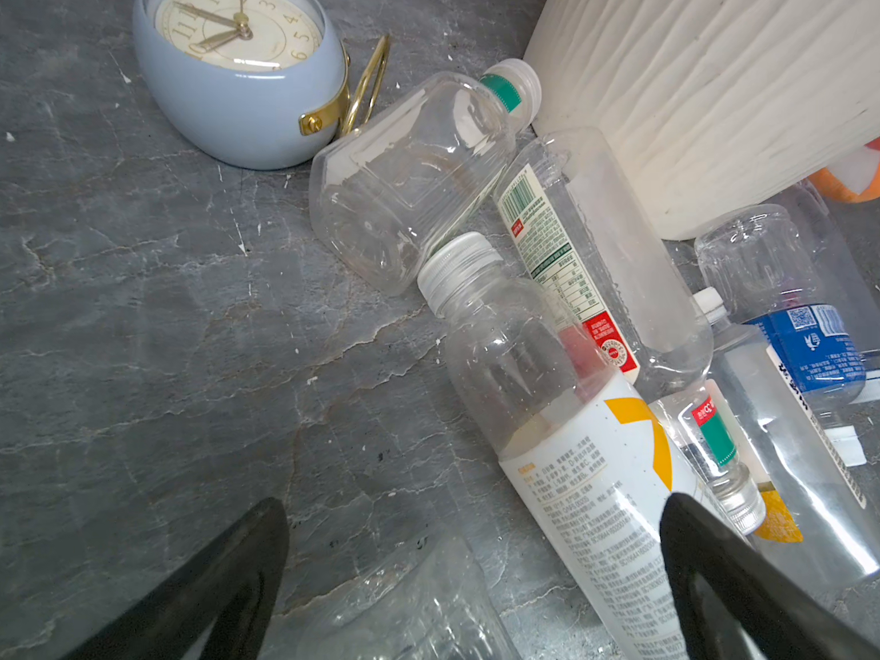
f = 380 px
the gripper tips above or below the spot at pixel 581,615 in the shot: above
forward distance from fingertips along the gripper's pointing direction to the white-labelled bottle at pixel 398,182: 105 millimetres
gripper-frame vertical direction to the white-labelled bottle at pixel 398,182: up
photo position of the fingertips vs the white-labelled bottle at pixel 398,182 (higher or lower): lower
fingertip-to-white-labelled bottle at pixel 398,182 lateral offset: 31 millimetres left
